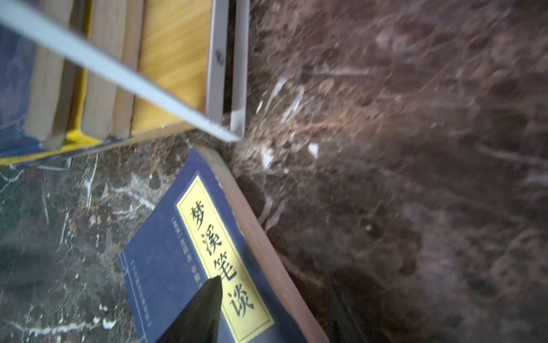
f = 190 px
The correct sideways move for the gripper to avoid the yellow title label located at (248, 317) is to the right.
In the image, the sideways direction away from the navy book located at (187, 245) for the gripper is right.
the on-screen vertical direction for getting the navy book to the yellow title label is down
